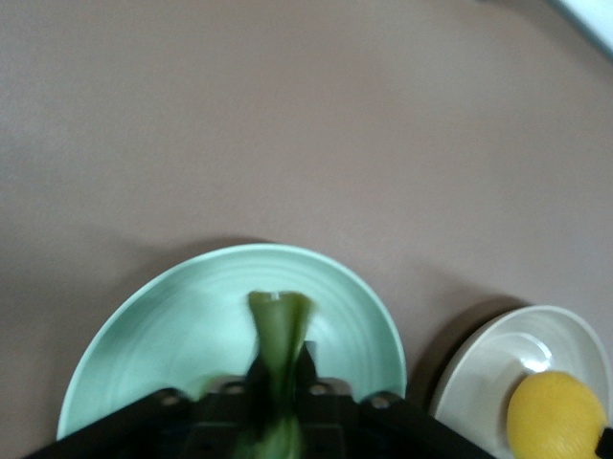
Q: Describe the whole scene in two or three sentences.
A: The camera looks down at a plain grey-beige surface with two round dishes near the bottom of the view. A black gripper holds a long green item in front of one dish, and a yellow rounded item sits in the other. Part of a pale object shows at the top right corner, and the picture is a little blurry.
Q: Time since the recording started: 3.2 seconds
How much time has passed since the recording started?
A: 3.2 seconds have passed since the recording started.
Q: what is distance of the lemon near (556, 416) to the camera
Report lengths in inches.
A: 10.1
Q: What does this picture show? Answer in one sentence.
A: A dark gripper holds a blurry green item over a round dish, with another dish holding a yellow item beside it on a plain surface.
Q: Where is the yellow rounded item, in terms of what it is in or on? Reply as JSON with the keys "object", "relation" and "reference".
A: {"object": "yellow rounded item", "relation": "in", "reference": "whitish dish"}
